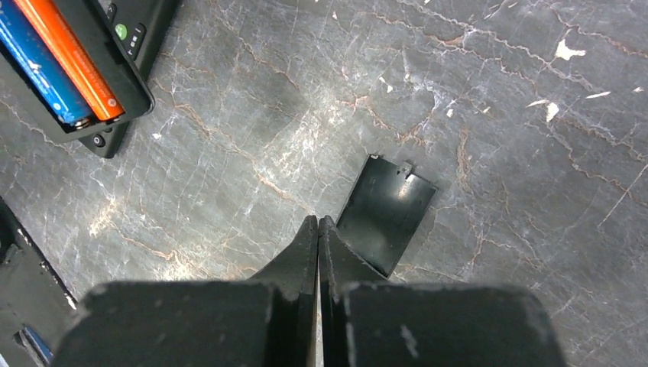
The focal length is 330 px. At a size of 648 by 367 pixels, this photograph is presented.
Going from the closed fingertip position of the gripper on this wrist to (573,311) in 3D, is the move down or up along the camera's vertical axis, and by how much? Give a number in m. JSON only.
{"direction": "down", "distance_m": 0.043}

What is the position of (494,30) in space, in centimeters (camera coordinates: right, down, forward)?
(7.7, -6.9, 14.7)

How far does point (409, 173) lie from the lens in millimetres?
167

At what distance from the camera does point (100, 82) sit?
4.19 inches

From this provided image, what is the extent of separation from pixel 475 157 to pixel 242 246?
0.142 meters

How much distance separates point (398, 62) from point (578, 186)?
99 mm

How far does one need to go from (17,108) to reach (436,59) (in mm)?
308

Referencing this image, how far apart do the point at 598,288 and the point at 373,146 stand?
0.399ft

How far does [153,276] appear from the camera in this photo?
9.23 inches

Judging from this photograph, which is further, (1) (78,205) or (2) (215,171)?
(1) (78,205)

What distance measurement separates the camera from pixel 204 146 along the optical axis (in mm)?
205

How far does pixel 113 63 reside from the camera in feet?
0.350

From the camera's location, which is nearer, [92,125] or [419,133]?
[92,125]

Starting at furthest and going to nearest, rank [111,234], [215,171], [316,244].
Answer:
1. [111,234]
2. [215,171]
3. [316,244]

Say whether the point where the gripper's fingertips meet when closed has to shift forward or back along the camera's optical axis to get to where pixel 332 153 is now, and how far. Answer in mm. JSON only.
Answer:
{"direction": "forward", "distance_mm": 30}

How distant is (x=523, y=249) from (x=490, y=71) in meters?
0.085

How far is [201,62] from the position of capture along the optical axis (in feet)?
0.646

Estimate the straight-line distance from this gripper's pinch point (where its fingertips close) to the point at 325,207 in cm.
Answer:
3.6

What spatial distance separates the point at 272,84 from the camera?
0.185 meters

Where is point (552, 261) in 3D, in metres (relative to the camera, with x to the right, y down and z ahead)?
(0.108, 0.036, 0.153)

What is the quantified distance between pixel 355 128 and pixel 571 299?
0.428ft

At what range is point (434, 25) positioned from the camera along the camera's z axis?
15.4 cm

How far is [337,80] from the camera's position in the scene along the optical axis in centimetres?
17.3

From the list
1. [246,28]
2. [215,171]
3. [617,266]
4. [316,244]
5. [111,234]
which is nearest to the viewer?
[316,244]

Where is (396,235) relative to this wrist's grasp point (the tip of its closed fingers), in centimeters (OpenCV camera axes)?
(4.0, 1.0, 2.3)

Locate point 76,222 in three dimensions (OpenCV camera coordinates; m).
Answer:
(-0.190, 0.029, 0.252)

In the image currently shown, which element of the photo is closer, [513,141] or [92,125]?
[92,125]
